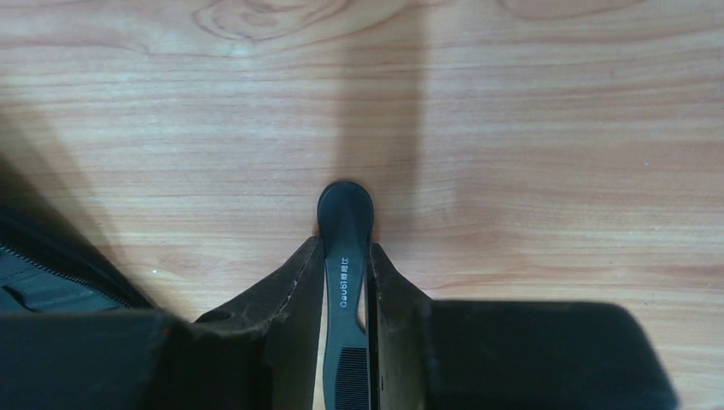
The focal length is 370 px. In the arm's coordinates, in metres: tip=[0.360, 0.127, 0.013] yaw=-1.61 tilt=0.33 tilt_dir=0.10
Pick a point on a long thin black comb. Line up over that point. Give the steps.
Long thin black comb: at (345, 209)
Spot straight below the gripper: (343, 247)
Gap right in the image: about 0.001 m
Gap up in the image: about 0.020 m
Image right, in the arm's axes = (cos(yaw), sin(yaw)) = (cos(-1.61), sin(-1.61)) = (-0.039, -0.999)
Image up, in the arm's axes = (-sin(yaw), cos(yaw)) = (0.999, -0.039)
Move = gap right * image right + gap up * image up = 0.001 * (-0.039, -0.999) + 0.020 * (0.999, -0.039) = (0.020, -0.002) m
New position = tip + move = (0.360, 0.127) + (0.020, -0.002) = (0.380, 0.125) m
Length of the move = sqrt(0.020^2 + (-0.002)^2) = 0.02010 m
Lined up to begin with (within 0.02 m)? 0.02010 >= 0.02, so no
